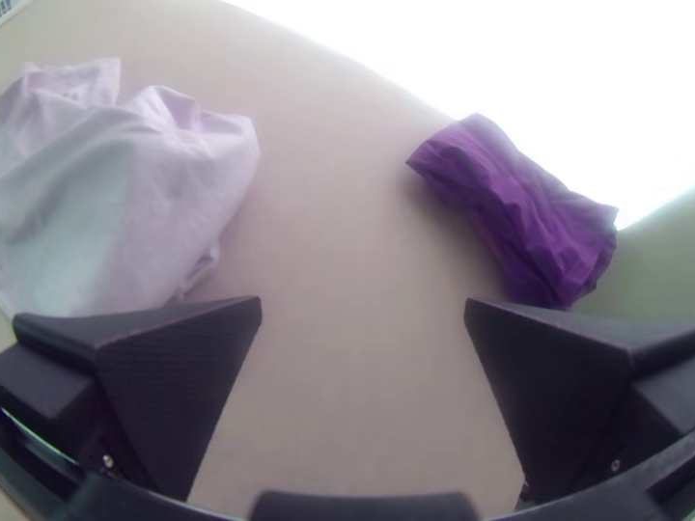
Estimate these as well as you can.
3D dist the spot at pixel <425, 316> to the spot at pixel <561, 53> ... 0.572 meters
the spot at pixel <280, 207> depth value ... 0.330 meters
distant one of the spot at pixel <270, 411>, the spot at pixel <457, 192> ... The spot at pixel <457, 192>
